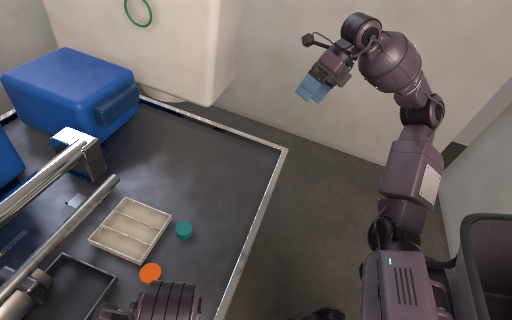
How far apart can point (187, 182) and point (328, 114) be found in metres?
1.783

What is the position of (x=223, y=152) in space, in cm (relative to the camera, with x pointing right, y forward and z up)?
(-14.5, 124.6, 3.3)

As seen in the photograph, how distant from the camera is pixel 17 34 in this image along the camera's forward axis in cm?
201.3

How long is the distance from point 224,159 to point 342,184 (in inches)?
60.07

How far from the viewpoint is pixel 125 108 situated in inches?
44.46

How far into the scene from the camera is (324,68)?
626 mm

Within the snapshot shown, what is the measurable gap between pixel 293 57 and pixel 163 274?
6.462 feet

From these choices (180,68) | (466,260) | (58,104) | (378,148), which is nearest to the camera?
(466,260)

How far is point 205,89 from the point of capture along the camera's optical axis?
1.343 metres

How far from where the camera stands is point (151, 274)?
0.826 m

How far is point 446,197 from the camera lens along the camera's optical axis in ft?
7.973

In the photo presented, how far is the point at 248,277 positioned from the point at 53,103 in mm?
1367

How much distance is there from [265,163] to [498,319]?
2.849 ft

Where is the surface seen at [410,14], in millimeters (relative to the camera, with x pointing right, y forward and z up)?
(1029, 1861, 969)

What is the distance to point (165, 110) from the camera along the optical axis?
1.355m

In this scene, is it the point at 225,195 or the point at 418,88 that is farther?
the point at 225,195

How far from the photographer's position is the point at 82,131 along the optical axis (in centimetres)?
103.7

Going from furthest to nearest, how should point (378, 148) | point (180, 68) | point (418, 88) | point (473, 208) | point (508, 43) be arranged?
point (378, 148), point (473, 208), point (508, 43), point (180, 68), point (418, 88)

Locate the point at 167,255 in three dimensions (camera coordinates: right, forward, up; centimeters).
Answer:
(-28.0, 88.6, -30.3)

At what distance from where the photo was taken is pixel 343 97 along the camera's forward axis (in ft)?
7.826

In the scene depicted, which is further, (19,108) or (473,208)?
(473,208)

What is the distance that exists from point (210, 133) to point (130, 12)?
24.25 inches

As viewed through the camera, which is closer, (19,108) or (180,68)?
(19,108)
